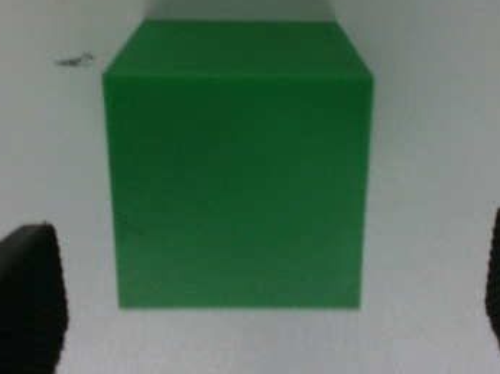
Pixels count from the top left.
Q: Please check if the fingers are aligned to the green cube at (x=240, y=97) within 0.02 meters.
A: no
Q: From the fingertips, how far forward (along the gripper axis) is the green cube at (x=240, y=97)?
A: 7 millimeters along the approach axis.
